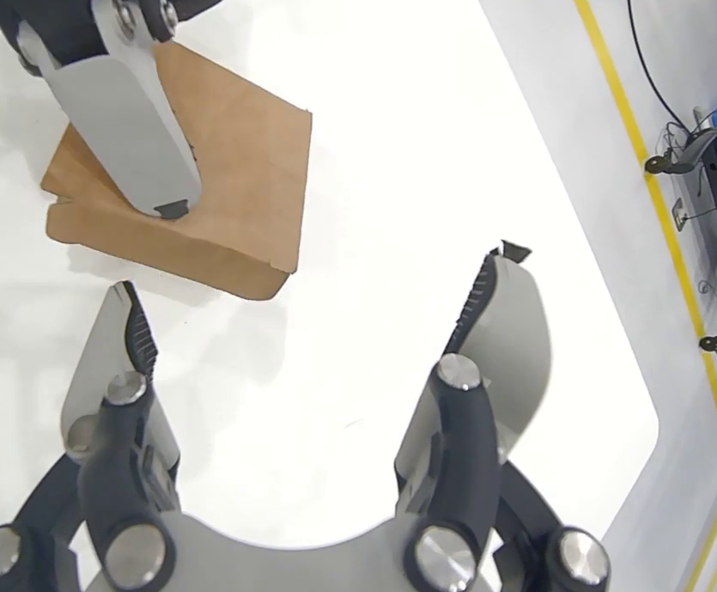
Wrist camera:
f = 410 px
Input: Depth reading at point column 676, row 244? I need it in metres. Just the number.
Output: 2.01
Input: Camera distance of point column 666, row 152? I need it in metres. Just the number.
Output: 1.79
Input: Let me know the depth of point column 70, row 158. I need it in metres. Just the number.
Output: 0.11
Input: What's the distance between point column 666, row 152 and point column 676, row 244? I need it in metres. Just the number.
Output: 0.46
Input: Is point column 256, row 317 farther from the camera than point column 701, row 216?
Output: No.
